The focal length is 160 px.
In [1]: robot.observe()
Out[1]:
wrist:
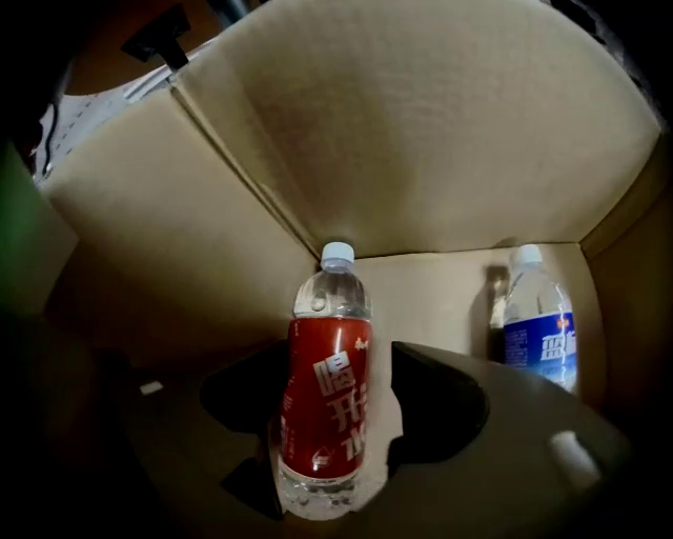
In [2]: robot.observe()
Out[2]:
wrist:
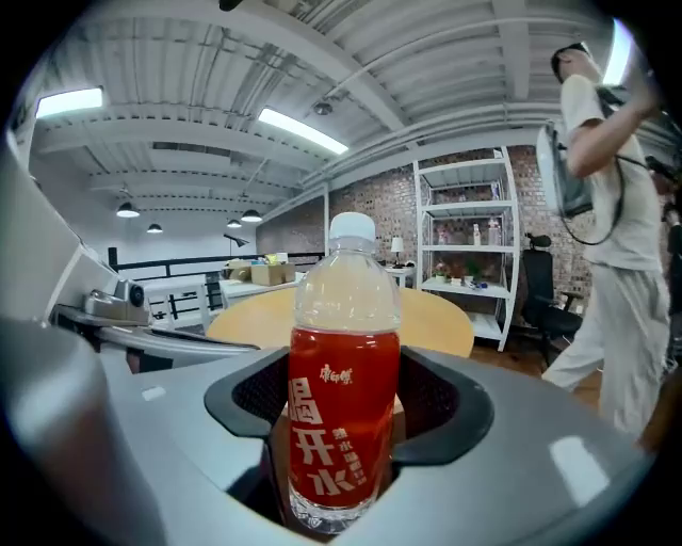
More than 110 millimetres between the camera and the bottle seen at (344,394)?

No.

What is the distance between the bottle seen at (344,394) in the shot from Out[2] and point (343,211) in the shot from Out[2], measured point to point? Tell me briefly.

Somewhere around 3365 millimetres.

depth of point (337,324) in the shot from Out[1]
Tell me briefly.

Depth: 78 millimetres.

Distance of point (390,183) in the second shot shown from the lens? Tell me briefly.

Its depth is about 2432 millimetres.

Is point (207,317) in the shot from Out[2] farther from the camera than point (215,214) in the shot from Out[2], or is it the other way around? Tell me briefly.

My answer is point (215,214) in the shot from Out[2].

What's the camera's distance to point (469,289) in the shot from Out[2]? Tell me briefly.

1328 millimetres, roughly.

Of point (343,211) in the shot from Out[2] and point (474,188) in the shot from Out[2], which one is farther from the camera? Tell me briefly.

Probably point (343,211) in the shot from Out[2].

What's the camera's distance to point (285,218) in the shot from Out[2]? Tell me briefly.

It's roughly 4908 millimetres from the lens.

